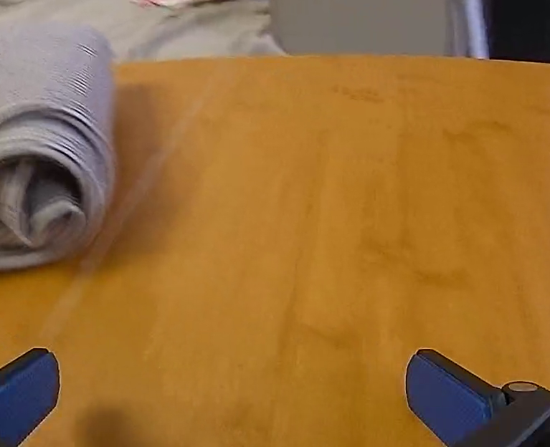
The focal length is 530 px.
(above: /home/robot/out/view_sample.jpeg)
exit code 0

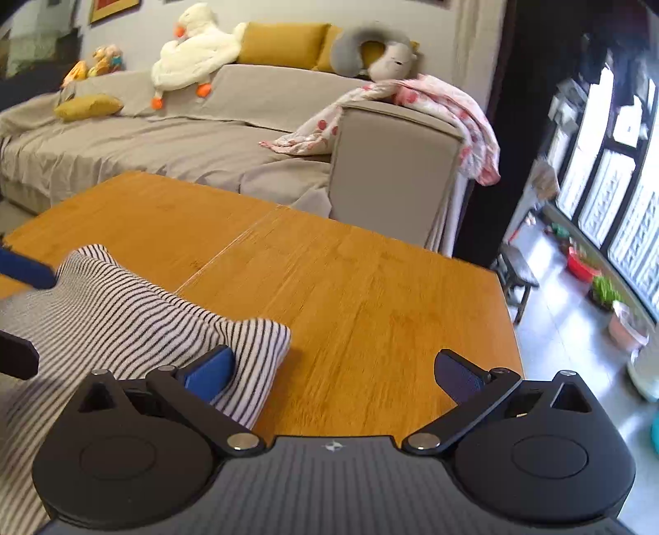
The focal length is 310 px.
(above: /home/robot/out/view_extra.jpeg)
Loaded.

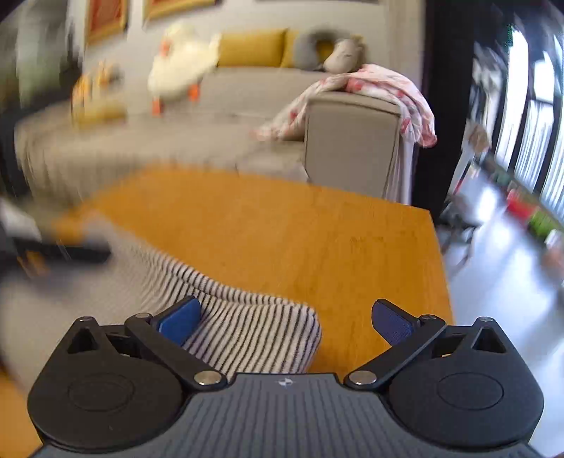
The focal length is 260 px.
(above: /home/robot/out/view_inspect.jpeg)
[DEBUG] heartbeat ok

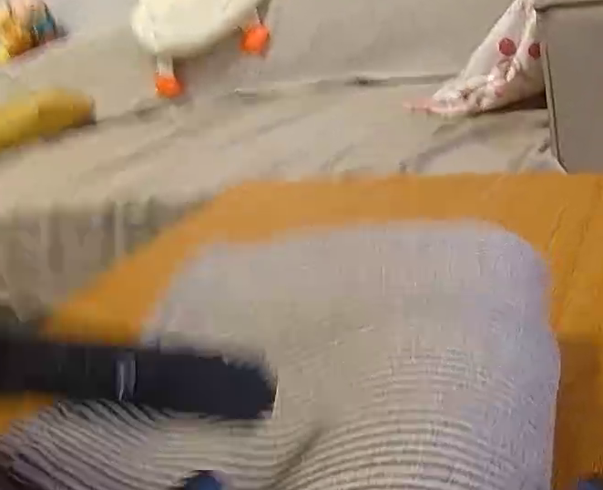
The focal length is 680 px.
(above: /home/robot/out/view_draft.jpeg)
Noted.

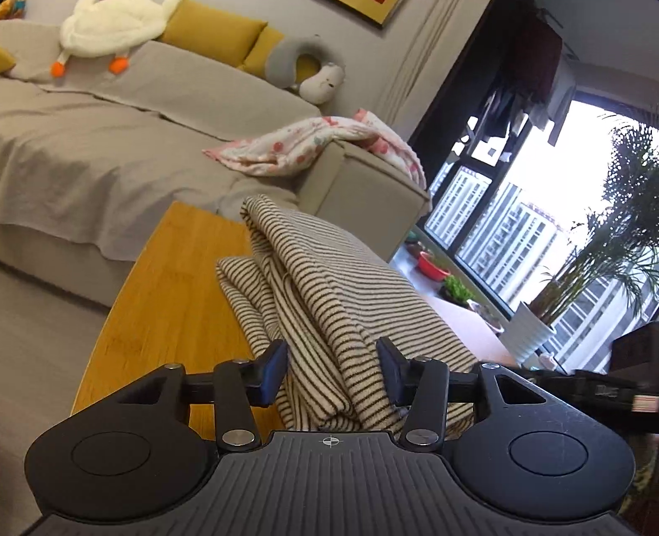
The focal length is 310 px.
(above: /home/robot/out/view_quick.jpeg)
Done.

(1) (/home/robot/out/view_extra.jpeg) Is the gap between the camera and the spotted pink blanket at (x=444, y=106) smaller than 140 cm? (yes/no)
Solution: yes
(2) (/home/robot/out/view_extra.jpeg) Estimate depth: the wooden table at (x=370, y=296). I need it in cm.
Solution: 24.7 cm
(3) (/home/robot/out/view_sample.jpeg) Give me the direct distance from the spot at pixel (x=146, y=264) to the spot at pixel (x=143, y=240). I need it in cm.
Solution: 1.6 cm
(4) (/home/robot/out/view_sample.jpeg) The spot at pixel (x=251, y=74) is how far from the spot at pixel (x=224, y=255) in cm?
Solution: 20.0 cm
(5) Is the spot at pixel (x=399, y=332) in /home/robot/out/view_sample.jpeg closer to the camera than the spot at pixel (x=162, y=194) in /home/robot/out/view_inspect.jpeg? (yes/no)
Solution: yes
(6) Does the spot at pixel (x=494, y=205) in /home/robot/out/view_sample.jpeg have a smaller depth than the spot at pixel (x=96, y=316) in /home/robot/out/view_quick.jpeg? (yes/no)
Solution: yes
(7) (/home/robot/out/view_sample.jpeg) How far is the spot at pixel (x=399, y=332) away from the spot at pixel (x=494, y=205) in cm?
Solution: 9.1 cm
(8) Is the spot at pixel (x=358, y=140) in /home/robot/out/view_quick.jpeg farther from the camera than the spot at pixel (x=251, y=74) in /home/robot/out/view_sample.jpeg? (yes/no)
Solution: yes
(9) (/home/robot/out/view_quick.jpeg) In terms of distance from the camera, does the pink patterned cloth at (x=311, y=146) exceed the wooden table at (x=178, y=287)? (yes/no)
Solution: yes
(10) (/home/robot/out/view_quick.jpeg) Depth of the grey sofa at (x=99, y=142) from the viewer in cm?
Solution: 52.2 cm
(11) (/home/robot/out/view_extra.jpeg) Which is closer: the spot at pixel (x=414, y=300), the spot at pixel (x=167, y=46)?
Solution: the spot at pixel (x=414, y=300)
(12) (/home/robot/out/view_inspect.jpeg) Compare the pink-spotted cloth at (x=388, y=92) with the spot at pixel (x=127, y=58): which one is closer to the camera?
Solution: the pink-spotted cloth at (x=388, y=92)
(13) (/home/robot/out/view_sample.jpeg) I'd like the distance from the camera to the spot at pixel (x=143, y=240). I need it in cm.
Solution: 22.8 cm
